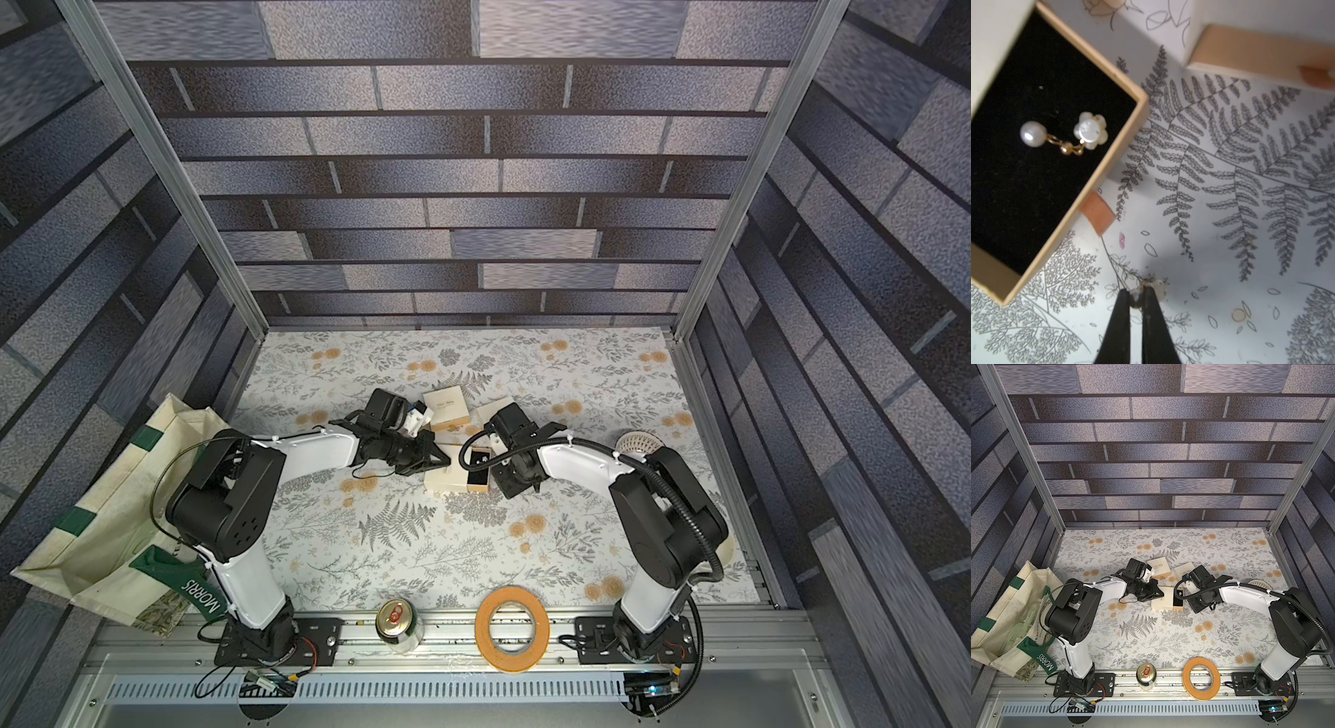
Along the camera's viewing axis, the pinched earring seen at <1136, 294> is 10 centimetres out.
Of the drawer seen at <1044, 248> and the point at <1190, 27>, the one with the larger depth is the point at <1190, 27>.
In this image, the depth of the tabletop seen at <1281, 299> is roughly 11 centimetres.
From the viewpoint of this photo, the point at <995, 351> is 11 centimetres away.
For the point at <1022, 126> versus the point at <1195, 150>, closer to the camera is the point at <1022, 126>.
